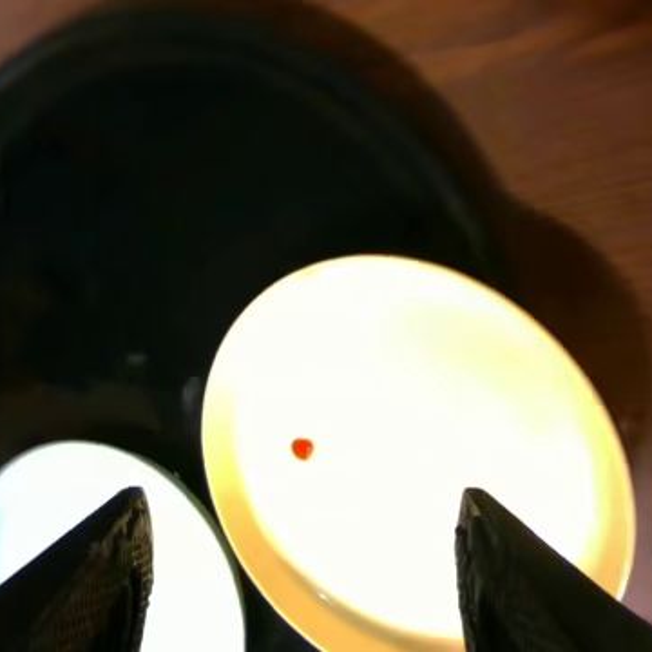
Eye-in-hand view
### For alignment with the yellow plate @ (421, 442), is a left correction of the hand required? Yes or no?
no

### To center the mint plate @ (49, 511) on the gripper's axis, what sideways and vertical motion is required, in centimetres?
The in-plane displacement from the gripper axis to the mint plate @ (49, 511) amounts to 14.9 centimetres to the left and 17.7 centimetres down.

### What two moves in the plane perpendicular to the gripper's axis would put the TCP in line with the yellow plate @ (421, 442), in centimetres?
Move the gripper 5.3 centimetres to the right and 8.3 centimetres down.

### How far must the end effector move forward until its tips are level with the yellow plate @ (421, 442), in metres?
That'd be 0.141 metres.

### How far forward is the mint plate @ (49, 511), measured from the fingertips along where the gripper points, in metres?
It's 0.199 metres.

